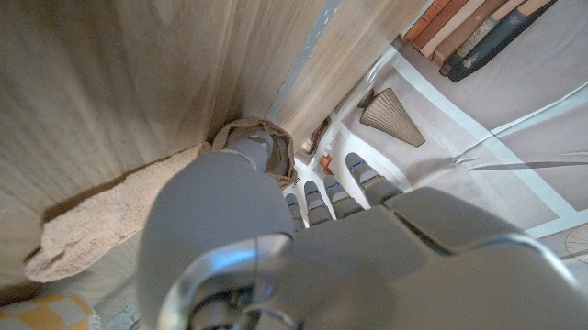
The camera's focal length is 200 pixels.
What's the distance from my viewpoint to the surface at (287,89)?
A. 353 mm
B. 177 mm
B
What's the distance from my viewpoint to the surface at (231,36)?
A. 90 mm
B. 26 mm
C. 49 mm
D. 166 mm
A
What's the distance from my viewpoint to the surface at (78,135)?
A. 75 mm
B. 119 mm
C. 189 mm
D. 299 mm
A
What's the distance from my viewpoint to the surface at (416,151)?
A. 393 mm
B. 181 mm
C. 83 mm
A
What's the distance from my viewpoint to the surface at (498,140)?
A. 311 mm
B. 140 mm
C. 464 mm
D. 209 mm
A
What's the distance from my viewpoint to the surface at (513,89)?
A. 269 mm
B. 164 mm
A
